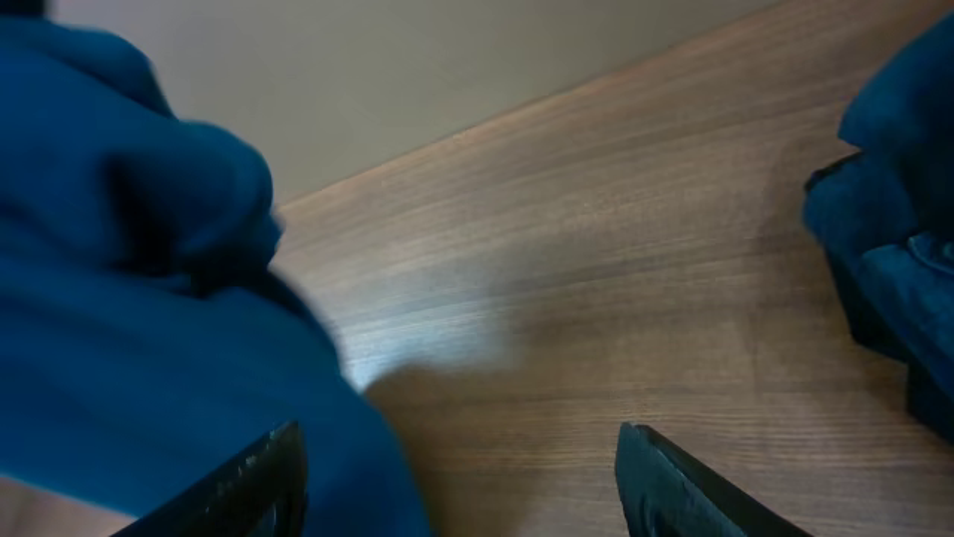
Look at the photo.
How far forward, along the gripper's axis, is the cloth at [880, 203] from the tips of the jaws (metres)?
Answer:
0.173 m
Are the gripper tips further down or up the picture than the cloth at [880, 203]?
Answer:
down
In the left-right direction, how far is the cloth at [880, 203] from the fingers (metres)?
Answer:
right by 0.214 m
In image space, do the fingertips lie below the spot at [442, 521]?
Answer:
no
